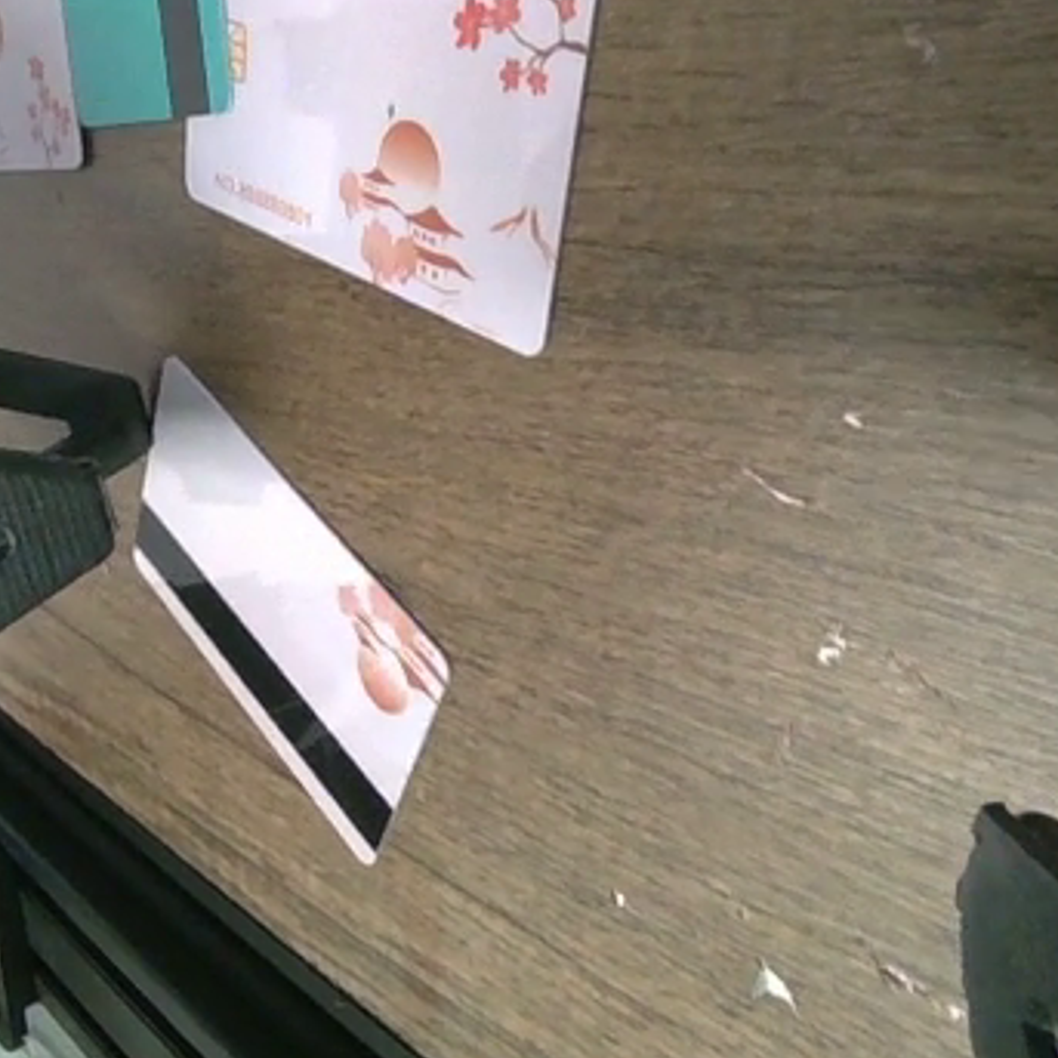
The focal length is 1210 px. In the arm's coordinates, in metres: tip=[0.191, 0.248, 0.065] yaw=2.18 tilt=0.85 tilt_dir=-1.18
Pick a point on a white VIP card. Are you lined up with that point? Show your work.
White VIP card: at (411, 16)
Where the gripper would land if lowered straight down: (849, 676)
Error right in the picture ≈ -0.068 m
Error up in the picture ≈ 0.071 m
Picture right, in the arm's axes = (cos(yaw), sin(yaw)) = (cos(2.18), sin(2.18)) = (-0.572, 0.820)
Picture up, in the arm's axes = (-sin(yaw), cos(yaw)) = (-0.820, -0.572)
Move = error right × picture right + error up × picture up = -0.068 × (-0.572, 0.820) + 0.071 × (-0.820, -0.572) = (-0.019, -0.096) m
Goal = tip + move = (0.191, 0.248) + (-0.019, -0.096) = (0.172, 0.152) m
Distance to move = √((-0.019)² + (-0.096)²) = 0.098 m
Lined up (within 0.02 m)? 0.098 ≥ 0.02, so no
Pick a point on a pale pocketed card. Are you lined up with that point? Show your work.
Pale pocketed card: at (334, 673)
Where the gripper would land if lowered straight down: (849, 676)
Error right in the picture ≈ -0.094 m
Error up in the picture ≈ -0.034 m
Picture right, in the arm's axes = (cos(yaw), sin(yaw)) = (cos(2.18), sin(2.18)) = (-0.572, 0.820)
Picture up, in the arm's axes = (-sin(yaw), cos(yaw)) = (-0.820, -0.572)
Move = error right × picture right + error up × picture up = -0.094 × (-0.572, 0.820) + (-0.034) × (-0.820, -0.572) = (0.082, -0.058) m
Goal = tip + move = (0.191, 0.248) + (0.082, -0.058) = (0.273, 0.190) m
Distance to move = √(0.082² + (-0.058)²) = 0.100 m
Lined up (within 0.02 m)? 0.100 ≥ 0.02, so no
